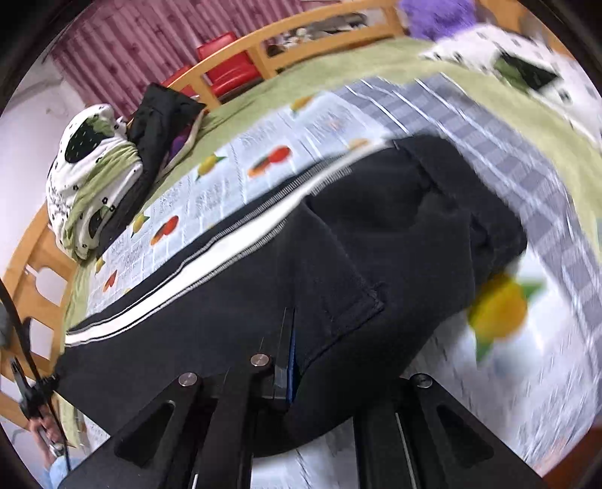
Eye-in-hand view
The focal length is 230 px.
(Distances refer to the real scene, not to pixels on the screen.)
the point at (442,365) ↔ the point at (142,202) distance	821 mm
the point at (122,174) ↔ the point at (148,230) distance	297 mm
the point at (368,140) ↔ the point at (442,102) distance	137 mm
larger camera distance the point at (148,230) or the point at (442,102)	the point at (148,230)
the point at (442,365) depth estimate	122 mm
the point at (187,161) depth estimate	592 mm
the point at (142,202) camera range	605 mm
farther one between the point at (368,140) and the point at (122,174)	the point at (122,174)
